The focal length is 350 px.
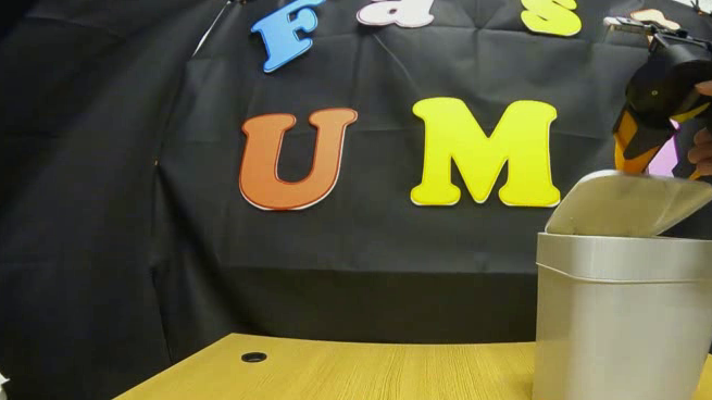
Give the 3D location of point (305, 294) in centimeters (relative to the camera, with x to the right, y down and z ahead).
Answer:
(-11.5, 22.4, 72.8)

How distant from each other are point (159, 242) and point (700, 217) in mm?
1396

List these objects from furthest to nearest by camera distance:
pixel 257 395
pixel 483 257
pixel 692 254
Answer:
pixel 483 257
pixel 257 395
pixel 692 254

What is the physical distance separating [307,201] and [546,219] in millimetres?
526

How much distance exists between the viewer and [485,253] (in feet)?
2.15

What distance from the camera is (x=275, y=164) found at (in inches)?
32.25

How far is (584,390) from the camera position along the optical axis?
207 millimetres

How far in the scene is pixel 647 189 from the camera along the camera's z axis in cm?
22.8

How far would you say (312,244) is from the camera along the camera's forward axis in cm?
75.3

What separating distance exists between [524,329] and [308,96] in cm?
79.4

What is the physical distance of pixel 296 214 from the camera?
782 mm

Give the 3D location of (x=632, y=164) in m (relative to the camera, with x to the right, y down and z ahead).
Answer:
(0.225, -0.048, 0.226)

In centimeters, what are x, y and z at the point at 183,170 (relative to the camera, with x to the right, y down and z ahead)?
(-46.3, -11.1, 84.4)

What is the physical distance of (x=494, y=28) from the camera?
2.637 feet

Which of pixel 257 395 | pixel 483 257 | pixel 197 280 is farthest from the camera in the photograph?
pixel 197 280

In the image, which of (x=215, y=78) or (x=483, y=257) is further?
(x=215, y=78)

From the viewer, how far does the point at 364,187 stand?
2.513ft

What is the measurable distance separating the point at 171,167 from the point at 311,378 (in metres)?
0.71

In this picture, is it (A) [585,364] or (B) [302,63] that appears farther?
(B) [302,63]

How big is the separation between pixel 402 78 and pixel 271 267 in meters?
0.59

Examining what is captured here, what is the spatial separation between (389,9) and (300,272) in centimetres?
83.6

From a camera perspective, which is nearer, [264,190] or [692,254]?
[692,254]

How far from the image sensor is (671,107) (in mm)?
163
